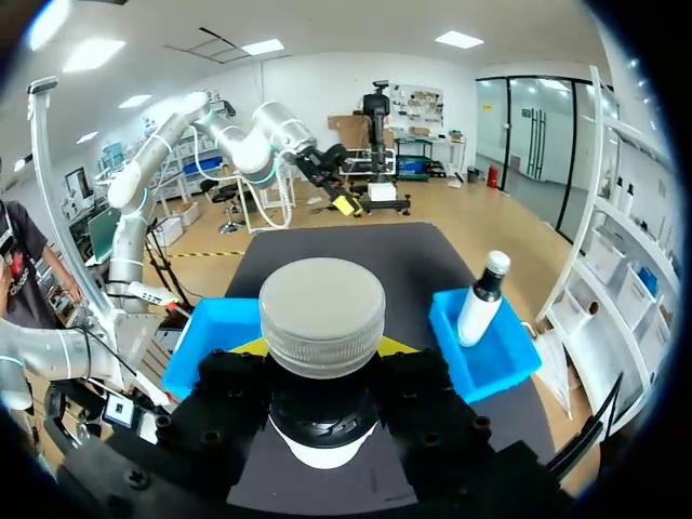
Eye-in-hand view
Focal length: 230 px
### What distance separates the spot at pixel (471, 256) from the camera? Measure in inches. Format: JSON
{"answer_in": 72.7}

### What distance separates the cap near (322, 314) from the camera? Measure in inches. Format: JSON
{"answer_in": 2.9}

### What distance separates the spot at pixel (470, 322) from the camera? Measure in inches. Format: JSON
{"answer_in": 13.7}

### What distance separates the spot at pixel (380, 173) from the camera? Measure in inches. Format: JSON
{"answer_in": 99.7}

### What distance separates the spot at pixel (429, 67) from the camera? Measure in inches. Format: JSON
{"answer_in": 120.1}

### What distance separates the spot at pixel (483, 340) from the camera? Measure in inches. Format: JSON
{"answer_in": 15.0}

